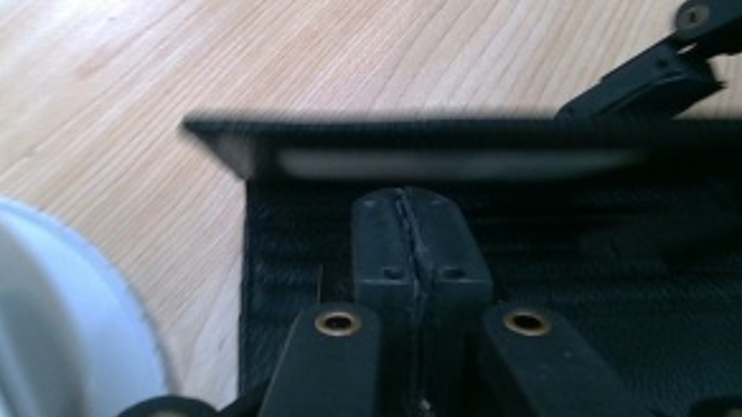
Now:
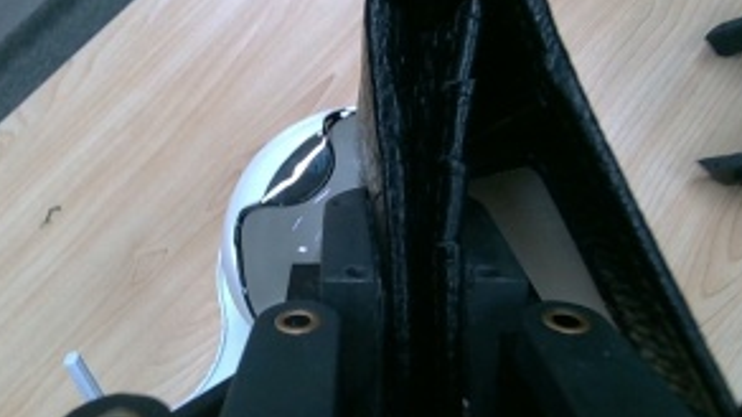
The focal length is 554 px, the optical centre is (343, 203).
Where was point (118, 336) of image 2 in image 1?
out of view
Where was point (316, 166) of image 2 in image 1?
out of view
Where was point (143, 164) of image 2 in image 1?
out of view
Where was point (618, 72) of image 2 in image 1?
[428, 56]
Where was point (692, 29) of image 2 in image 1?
out of view
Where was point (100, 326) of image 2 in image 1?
out of view
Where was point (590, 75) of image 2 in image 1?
[383, 61]
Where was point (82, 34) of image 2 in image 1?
out of view
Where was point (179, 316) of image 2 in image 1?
out of view
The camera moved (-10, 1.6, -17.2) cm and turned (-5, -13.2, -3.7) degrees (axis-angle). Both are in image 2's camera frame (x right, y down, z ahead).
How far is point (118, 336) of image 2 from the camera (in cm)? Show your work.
Match in image 1: out of view, so can't triangulate
Depth by eye: about 35.4 cm
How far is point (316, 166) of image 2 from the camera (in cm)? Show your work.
Match in image 1: out of view, so can't triangulate
Depth by eye: about 24.5 cm
